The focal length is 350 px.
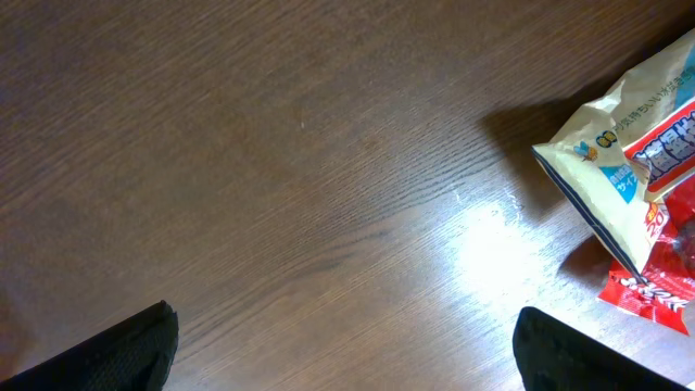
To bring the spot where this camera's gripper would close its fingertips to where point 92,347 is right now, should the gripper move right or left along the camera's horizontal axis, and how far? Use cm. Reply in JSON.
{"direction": "left", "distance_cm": 4.8}

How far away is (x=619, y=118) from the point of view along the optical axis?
0.919 feet

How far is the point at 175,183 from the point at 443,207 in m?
0.219

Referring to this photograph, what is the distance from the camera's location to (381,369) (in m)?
0.340

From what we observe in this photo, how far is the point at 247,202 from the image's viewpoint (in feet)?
0.914

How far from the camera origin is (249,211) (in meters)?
0.281

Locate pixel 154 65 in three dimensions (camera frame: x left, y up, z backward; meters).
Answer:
(0.133, 0.090, -0.245)

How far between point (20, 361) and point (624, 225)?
1.603 ft

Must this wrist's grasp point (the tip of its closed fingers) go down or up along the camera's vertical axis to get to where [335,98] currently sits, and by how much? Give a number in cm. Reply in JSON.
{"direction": "up", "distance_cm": 10.8}

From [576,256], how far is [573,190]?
0.120 m

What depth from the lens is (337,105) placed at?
27.0 centimetres

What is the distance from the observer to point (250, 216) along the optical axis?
28.2 centimetres

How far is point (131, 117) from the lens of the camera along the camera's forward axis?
25.1cm

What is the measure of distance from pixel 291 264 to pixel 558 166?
8.66 inches

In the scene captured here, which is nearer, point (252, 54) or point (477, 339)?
point (252, 54)

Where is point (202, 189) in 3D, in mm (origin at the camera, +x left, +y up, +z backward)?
(109, 4, -271)

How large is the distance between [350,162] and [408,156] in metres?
0.049

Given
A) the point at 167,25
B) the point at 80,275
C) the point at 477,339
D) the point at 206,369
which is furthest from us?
the point at 477,339

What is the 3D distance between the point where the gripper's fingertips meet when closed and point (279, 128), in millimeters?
199

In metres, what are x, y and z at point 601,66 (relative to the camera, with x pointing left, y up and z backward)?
(-0.216, 0.108, -0.293)

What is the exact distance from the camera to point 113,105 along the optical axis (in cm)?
24.7

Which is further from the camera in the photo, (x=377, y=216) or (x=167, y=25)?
(x=377, y=216)

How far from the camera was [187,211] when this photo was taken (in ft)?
0.898

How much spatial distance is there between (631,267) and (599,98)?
0.143 m

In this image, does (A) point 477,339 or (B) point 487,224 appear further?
(A) point 477,339

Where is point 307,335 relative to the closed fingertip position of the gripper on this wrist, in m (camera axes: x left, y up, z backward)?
(0.033, -0.092, -0.223)

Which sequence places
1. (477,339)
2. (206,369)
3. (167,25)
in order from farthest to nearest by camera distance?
(477,339) → (206,369) → (167,25)
